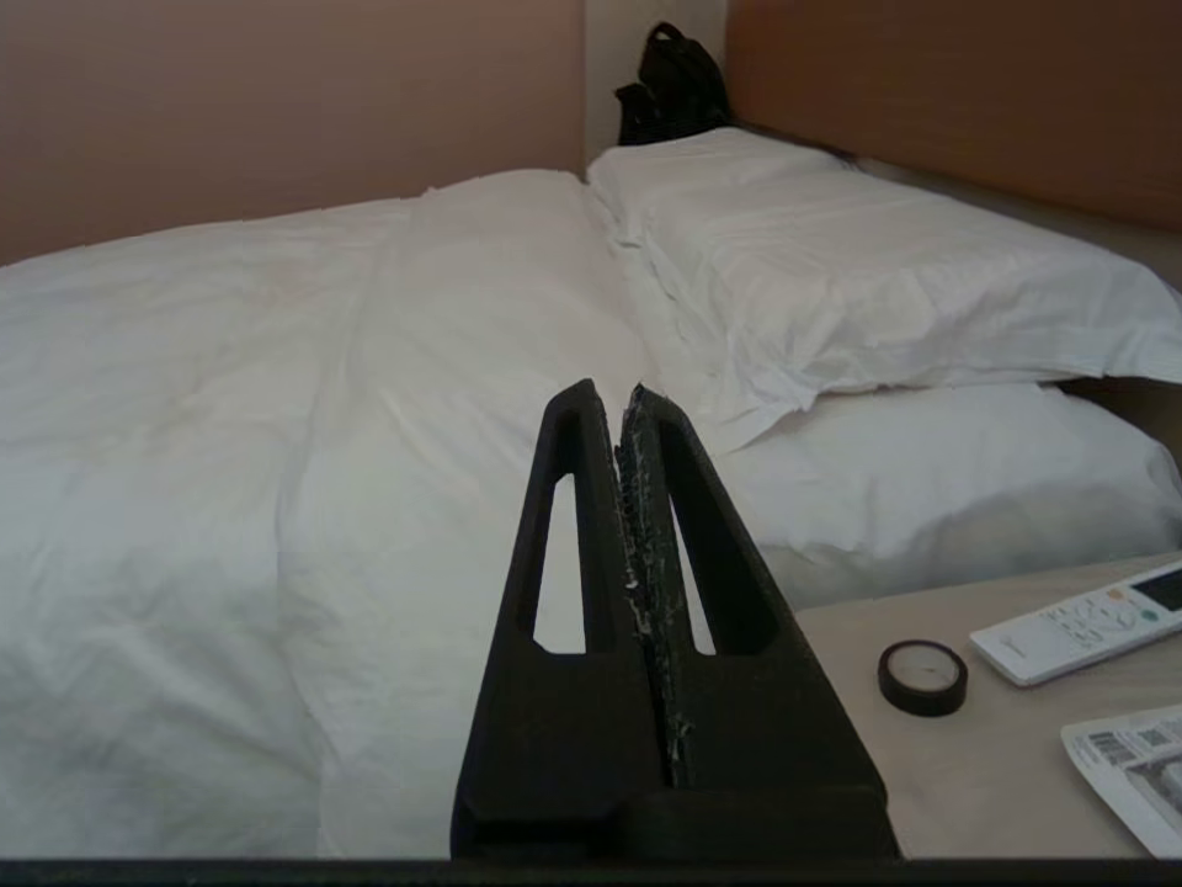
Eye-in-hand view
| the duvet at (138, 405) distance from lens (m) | 0.902 |
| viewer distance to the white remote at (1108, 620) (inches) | 21.3 |
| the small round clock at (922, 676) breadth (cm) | 5.5 |
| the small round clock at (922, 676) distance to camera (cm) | 53.3 |
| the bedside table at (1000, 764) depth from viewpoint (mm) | 477 |
